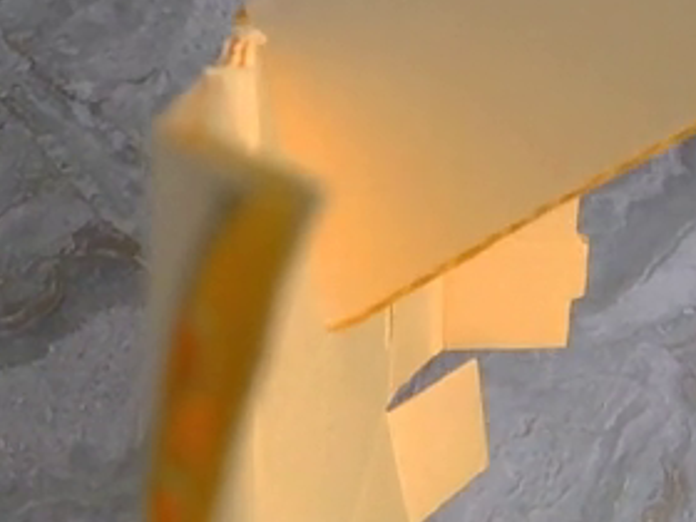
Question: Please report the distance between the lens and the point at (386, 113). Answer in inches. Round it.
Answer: Approximately 4 in.

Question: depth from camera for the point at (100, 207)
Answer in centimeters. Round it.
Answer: Approximately 45 cm.

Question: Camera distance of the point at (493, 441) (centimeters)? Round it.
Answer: Approximately 43 cm.

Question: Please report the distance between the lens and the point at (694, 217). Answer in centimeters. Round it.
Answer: Approximately 53 cm.

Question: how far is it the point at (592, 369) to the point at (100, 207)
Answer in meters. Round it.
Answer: Approximately 0.24 m.

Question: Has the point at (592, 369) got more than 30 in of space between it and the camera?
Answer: No.

